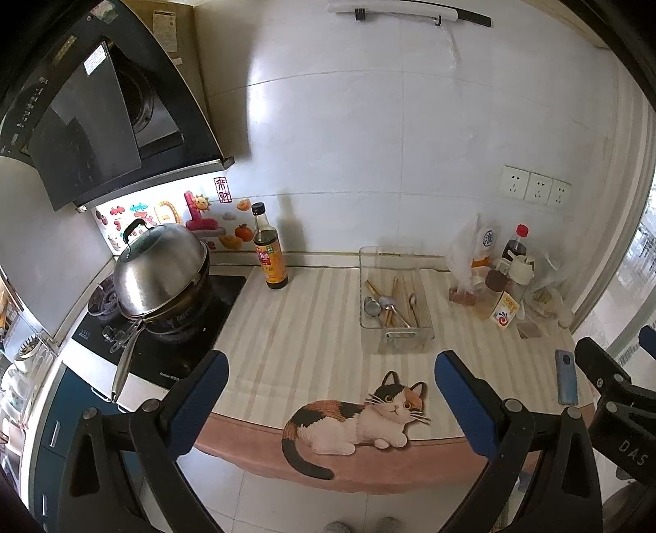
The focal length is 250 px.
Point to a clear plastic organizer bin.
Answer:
(396, 297)

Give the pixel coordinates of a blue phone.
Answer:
(567, 377)

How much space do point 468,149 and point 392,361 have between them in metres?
0.514

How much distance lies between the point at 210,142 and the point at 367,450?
0.686 meters

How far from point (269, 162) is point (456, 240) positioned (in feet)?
1.666

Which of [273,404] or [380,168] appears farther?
[380,168]

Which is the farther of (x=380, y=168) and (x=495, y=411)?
(x=380, y=168)

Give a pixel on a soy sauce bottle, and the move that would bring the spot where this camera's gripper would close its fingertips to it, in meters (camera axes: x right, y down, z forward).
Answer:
(269,248), offset (-0.150, -0.109, 0.472)

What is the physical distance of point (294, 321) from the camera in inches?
24.03

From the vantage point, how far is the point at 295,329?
1.940 ft

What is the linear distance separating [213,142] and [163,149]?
0.503ft

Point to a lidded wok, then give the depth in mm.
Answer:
(162,274), 472 mm

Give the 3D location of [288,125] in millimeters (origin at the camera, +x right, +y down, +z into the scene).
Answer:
(-95, -347, 489)

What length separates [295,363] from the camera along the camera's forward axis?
521mm

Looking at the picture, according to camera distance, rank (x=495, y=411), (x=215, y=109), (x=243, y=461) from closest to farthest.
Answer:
(x=495, y=411) < (x=243, y=461) < (x=215, y=109)

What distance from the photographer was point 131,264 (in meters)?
0.441

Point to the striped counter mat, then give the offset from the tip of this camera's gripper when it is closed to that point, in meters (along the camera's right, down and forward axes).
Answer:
[304,328], offset (-0.062, 0.085, 0.461)

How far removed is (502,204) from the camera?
0.533 meters

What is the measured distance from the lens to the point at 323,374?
49.8 centimetres

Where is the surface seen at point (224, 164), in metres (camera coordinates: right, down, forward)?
(-0.239, -0.260, 0.493)

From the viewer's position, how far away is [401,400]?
44.0 centimetres

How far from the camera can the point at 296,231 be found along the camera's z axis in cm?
69.4
